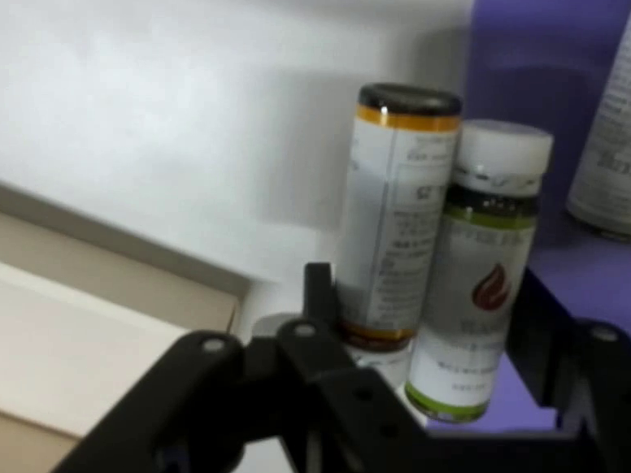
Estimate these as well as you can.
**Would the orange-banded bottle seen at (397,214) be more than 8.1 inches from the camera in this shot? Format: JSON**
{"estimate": false}

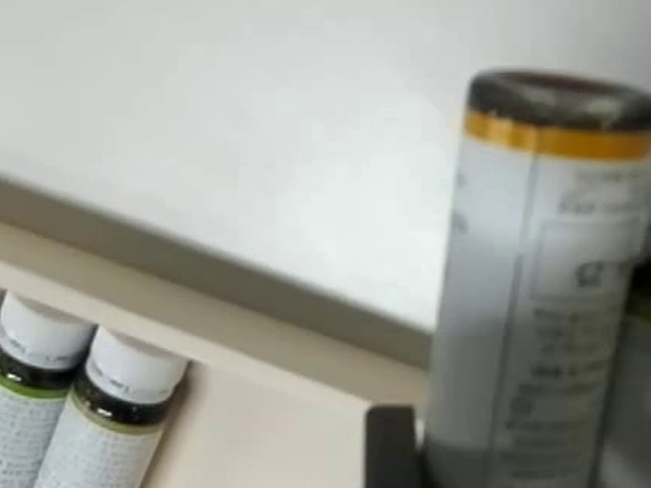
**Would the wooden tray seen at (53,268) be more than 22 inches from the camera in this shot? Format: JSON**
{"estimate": false}

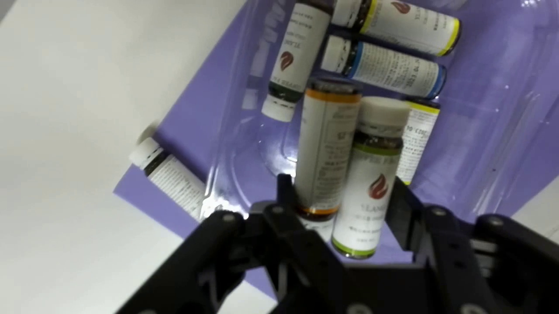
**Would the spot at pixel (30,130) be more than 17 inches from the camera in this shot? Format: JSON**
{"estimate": false}

